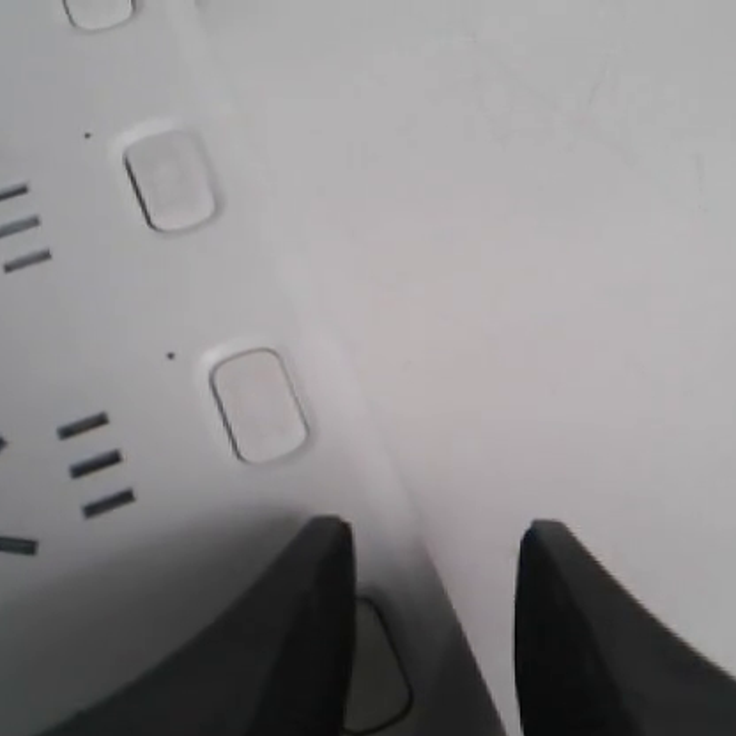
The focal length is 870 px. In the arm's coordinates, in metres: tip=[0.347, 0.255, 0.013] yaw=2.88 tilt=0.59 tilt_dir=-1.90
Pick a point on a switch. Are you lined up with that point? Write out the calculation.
Switch: at (377, 669)
Going straight down, the gripper lands at: (431, 632)
Offset right in the image ~ -0.007 m
Offset up in the image ~ -0.005 m
Image right, in the arm's axes = (cos(yaw), sin(yaw)) = (cos(2.88), sin(2.88)) = (-0.966, 0.259)
Image up, in the arm's axes = (-sin(yaw), cos(yaw)) = (-0.259, -0.966)
Move = offset right * image right + offset up * image up = -0.007 * (-0.966, 0.259) + (-0.005) * (-0.259, -0.966) = (0.008, 0.003) m
Target = tip + move = (0.347, 0.255) + (0.008, 0.003) = (0.355, 0.258) m
Distance to move = sqrt(0.008**2 + 0.003**2) = 0.009 m
Lined up (within 0.02 m)? 0.009 < 0.02, so yes
